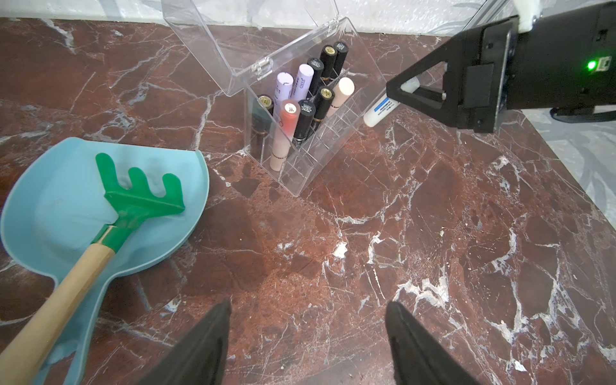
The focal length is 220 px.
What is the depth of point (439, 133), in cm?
38.8
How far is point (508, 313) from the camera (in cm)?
28.0
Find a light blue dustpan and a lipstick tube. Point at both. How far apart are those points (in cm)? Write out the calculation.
Light blue dustpan: at (56, 211), depth ≈ 19.4 cm
Lipstick tube: at (289, 111), depth ≈ 20.4 cm
Difference across the image ≈ 22.7 cm
Depth difference = 20.4 - 19.4 = 1.0 cm
Straight-line distance = √(difference across the image² + depth difference²) = √(22.7² + 1.0²) = 22.7 cm
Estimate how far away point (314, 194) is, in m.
0.272
